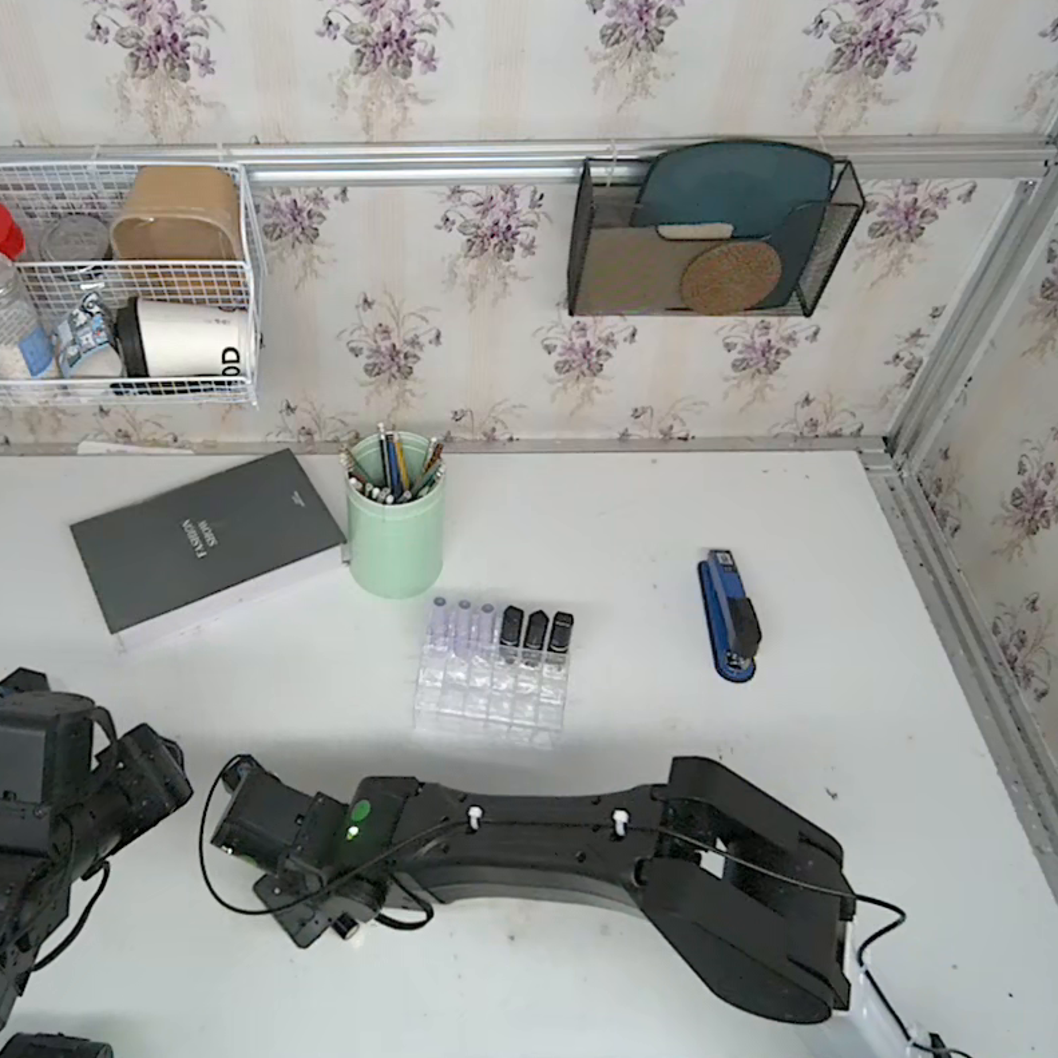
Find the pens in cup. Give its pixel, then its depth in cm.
(389, 480), 104.4 cm
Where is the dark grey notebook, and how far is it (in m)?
(145, 558), 1.073 m
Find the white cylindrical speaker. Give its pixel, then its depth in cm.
(155, 340), 95.2 cm
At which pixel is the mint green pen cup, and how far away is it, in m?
(395, 495), 0.952 m
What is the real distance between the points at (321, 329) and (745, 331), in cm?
50.3
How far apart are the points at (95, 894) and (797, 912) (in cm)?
44.2
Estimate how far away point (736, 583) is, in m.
1.047
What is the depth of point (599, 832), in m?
0.533
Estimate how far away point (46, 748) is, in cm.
57.3
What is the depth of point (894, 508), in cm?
119.9
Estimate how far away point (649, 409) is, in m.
1.244
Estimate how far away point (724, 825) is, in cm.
54.9
